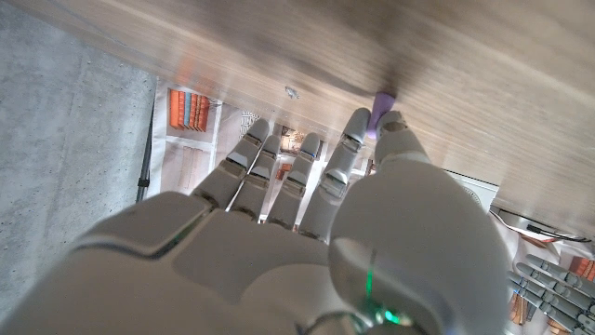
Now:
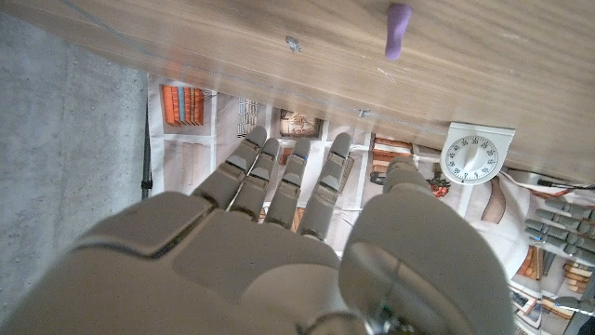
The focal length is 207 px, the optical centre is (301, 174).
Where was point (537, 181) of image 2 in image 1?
[527, 226]
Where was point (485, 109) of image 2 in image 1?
[469, 168]
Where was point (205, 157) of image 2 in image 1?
[204, 163]
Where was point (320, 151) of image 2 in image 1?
[317, 170]
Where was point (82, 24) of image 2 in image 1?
[99, 36]
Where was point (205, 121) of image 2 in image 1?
[208, 128]
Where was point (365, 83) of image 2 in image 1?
hidden
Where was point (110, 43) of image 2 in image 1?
[124, 52]
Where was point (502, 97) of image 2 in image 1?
[482, 164]
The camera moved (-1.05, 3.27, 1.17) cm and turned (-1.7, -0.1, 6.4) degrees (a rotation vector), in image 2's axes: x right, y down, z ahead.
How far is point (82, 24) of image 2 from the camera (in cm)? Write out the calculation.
In image 1: (99, 36)
Lens distortion: small, but non-square pixels can throw off triangulation
Estimated depth ≈ 30.6 cm
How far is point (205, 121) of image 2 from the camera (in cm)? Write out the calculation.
In image 1: (208, 128)
Lens distortion: small
Corrected for the turn = (208, 128) rotated by (1.7, 0.1, -6.4) degrees = (203, 132)
Disparity in y = 132 - 121 = 11 px
Pixels from centre = 132 - 174 = -42 px
Depth = (focal length × move down - pixels from centre × move ahead) / disparity = (207 × 3.27 - (-42) × 1.17) / 11 = (676.89 - (-49.14)) / 11 = 726.03 / 11 = 66.0 cm
